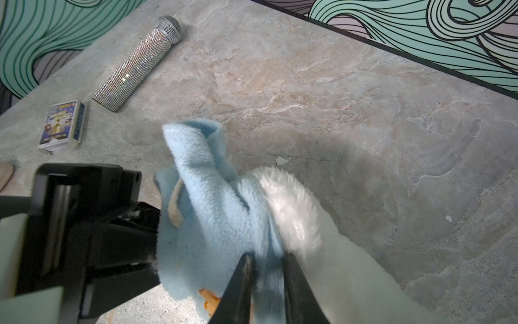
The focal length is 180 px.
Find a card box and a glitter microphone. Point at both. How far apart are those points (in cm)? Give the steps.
Card box: pixel (62, 125), depth ≈ 33.9 cm
Glitter microphone: pixel (137, 64), depth ≈ 36.4 cm
Gap in the image plane ≈ 16.9 cm
Depth gap = 36.4 - 33.9 = 2.5 cm
Total distance = √(gap in the image plane² + depth gap²) = √(16.9² + 2.5²) = 17.1 cm
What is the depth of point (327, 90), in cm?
34.8
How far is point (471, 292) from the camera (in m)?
0.223
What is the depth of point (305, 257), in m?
0.095
